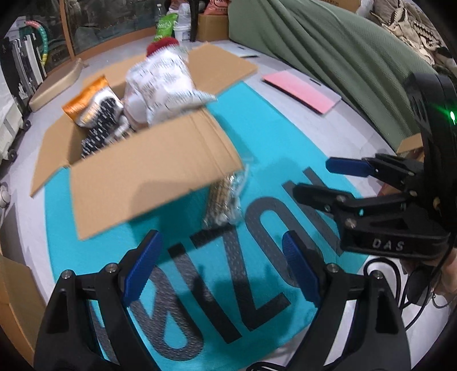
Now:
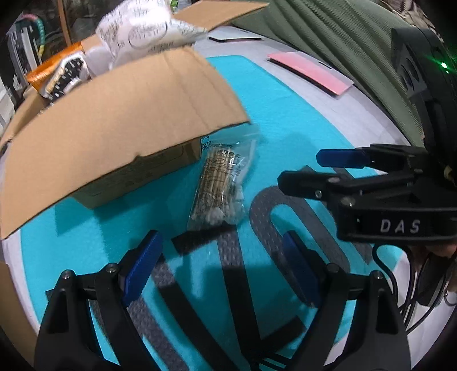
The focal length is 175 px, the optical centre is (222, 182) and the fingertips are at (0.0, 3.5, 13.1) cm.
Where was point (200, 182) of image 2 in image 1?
[209, 195]
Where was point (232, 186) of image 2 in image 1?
[232, 198]
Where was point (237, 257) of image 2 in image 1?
[237, 248]
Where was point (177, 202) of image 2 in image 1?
[192, 209]
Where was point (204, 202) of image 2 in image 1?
[213, 209]
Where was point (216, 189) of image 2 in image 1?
[221, 200]
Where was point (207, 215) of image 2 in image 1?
[215, 218]
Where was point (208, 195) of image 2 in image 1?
[216, 204]
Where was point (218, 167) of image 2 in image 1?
[222, 184]
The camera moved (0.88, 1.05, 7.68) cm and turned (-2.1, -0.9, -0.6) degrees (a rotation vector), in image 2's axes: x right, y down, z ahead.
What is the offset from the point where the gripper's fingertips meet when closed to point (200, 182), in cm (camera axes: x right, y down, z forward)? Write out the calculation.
Match in image 1: (209, 195)
Lens distortion: small
Without the rotation = (209, 195) rotated by (2.1, 0.9, 0.6) degrees = (212, 188)
Parallax in x = 212 − 200 = 12 px
Pixels from centre = 212 − 222 = -10 px
Depth = (focal length × move right − pixels from centre × move ahead) / parallax = (175 × 0.88 − (-10) × 7.68) / 12 = (154 − (-76.8)) / 12 = 230.8 / 12 = 19.2 cm
Right of the camera = (x − centre x) × depth / focal length = (200 − 222) × 19.2 / 175 = -2.4 cm
Down from the camera = (y − centre y) × depth / focal length = (182 − 182) × 19.2 / 175 = 0.0 cm
Offset = (right, down, depth) − fingertips = (-2.4, 0.0, 19.2) − (0.0, 3.5, 13.1) = (-2.4, -3.5, 6.1) cm
Is that point where the fingertips would close? no
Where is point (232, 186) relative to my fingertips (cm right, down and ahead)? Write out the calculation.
Match in image 1: (232, 198)
Lens distortion: small
Without the rotation = (232, 198) rotated by (2.1, 0.9, 0.6) degrees = (235, 192)
Parallax in y = 192 − 186 = 6 px, too small to triangulate
Estimated depth ≈ 19.4 cm
Right of the camera = (x − centre x) × depth / focal length = (232 − 222) × 19.4 / 175 = 1.1 cm
Down from the camera = (y − centre y) × depth / focal length = (186 − 182) × 19.4 / 175 = 0.4 cm
Offset = (right, down, depth) − fingertips = (1.1, 0.4, 19.4) − (0.0, 3.5, 13.1) = (1.1, -3.1, 6.3) cm
Is that point where the fingertips would close? no
